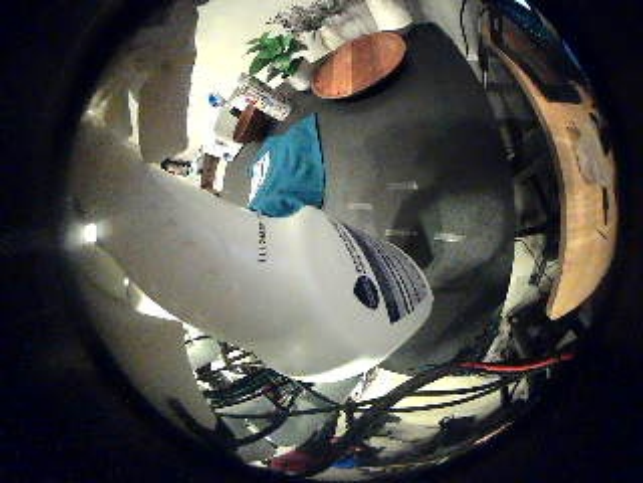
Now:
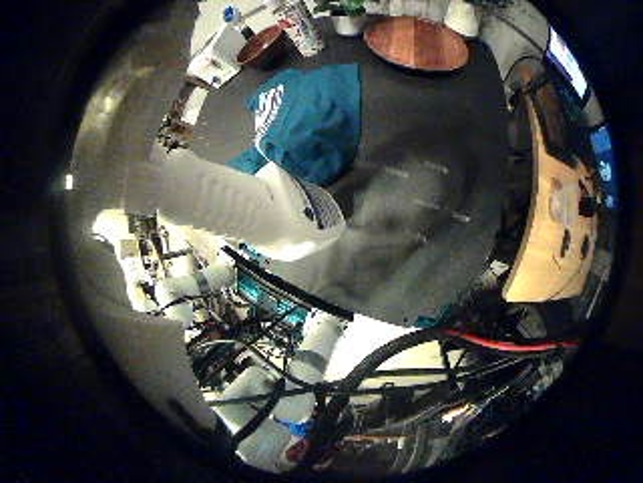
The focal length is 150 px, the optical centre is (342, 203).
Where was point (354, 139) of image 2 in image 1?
[320, 185]
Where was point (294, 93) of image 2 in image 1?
[274, 158]
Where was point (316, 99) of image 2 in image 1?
[285, 160]
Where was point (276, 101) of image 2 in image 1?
[263, 168]
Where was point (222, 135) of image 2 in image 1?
[237, 201]
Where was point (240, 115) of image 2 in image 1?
[246, 183]
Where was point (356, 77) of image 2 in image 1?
[314, 126]
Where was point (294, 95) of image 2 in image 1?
[274, 160]
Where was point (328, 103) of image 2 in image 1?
[294, 159]
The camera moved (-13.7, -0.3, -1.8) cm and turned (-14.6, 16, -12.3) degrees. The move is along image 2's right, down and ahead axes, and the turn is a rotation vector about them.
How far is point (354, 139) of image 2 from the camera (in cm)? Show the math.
Match in image 1: (320, 185)
Lens distortion: small
Corrected for the turn = (320, 185) rotated by (14.6, -16, 12.3) degrees = (281, 131)
Disparity in x = 281 - 354 = -73 px
Pixels from centre = 281 - 342 = -61 px
Depth = (focal length · move right - pixels from centre · move ahead) / disparity = (150 · (-13.7) - (-61) · (-1.8)) / (-73) = (-2055 - 109.8) / (-73) = -2164.8 / (-73) = 29.7 cm
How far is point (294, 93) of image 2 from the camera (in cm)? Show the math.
Match in image 1: (274, 158)
Lens distortion: too large to triangulate
Estimated depth ≈ 31.1 cm
